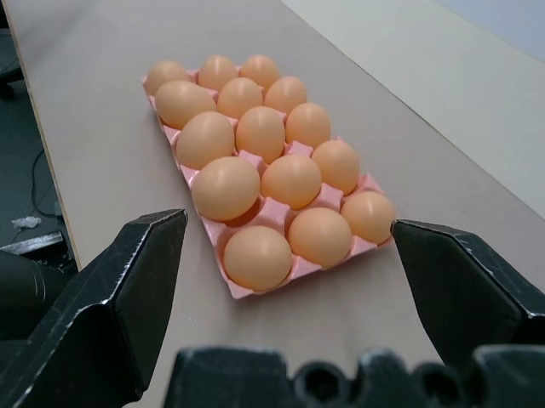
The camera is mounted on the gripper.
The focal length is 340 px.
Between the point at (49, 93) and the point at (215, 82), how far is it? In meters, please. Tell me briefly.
It's about 0.159m.
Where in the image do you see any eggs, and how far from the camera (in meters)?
(261, 134), 0.257m
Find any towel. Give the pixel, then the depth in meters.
I can't see the towel here.
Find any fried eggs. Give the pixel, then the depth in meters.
No fried eggs in view, so I can't say.
